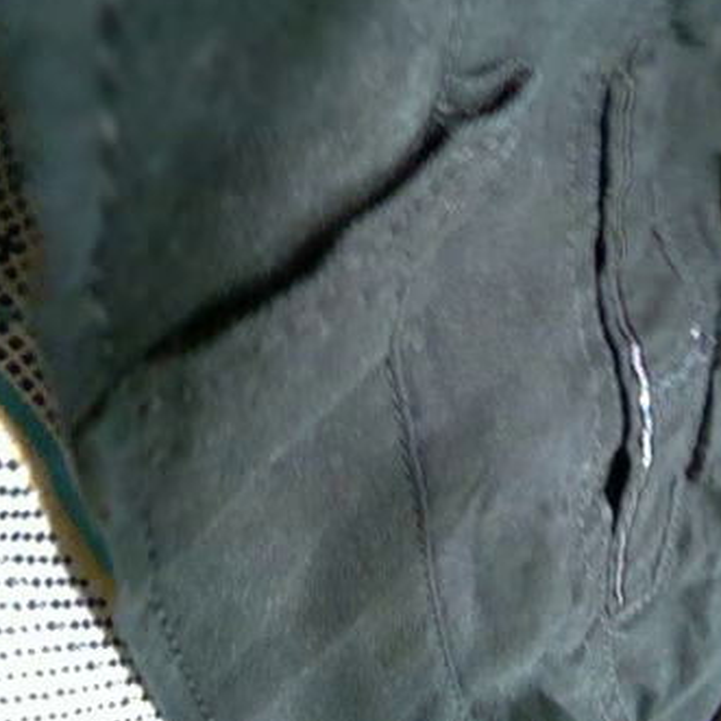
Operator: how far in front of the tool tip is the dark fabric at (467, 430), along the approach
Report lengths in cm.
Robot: 5.4
